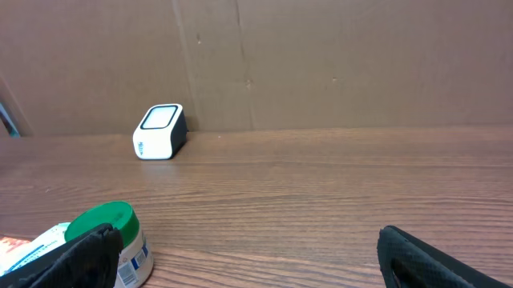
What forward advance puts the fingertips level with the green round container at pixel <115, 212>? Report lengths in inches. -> Along where the gripper points, the separation between its tips and the green round container at pixel <115, 212> is 5.8 in.
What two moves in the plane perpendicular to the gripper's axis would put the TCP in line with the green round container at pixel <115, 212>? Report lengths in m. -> To line the gripper up with the green round container at pixel <115, 212> in its own frame, it should move 0.150 m left and 0.112 m down.
